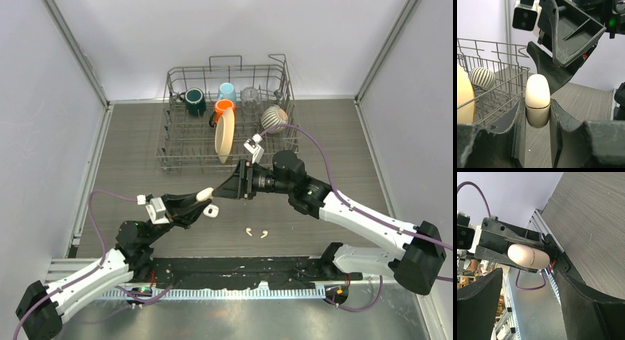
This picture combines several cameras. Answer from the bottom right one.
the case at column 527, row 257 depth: 15 cm.
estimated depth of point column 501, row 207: 66 cm.
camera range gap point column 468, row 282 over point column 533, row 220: 307 cm.
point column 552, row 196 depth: 61 cm.
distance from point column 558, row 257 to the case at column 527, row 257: 36 cm.
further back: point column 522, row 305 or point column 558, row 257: Point column 522, row 305.
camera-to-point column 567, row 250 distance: 48 cm.
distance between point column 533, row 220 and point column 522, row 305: 44 cm.
